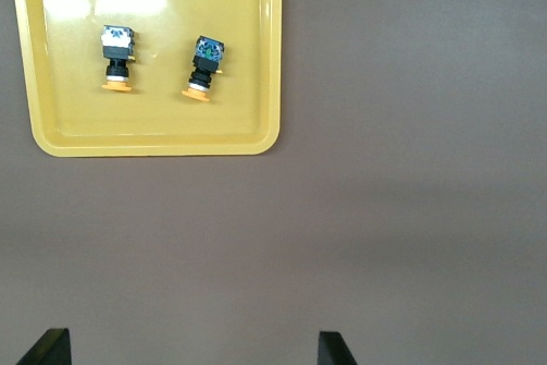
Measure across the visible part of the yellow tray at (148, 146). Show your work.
True size ≈ 33.8 cm
Opposite edges: (21, 50), (282, 45)
Size in pixels = sqrt((282 - 21)^2 + (50 - 45)^2) = 261 px
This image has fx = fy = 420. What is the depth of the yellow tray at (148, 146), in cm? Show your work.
Depth = focal length * true size / size in pixels = 420 * 33.8 / 261 = 54.4 cm
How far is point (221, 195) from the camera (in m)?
0.611
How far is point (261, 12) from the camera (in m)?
0.546
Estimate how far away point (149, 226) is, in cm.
62.6
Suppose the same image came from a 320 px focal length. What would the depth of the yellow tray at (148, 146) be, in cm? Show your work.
Depth = focal length * true size / size in pixels = 320 * 33.8 / 261 = 41.4 cm
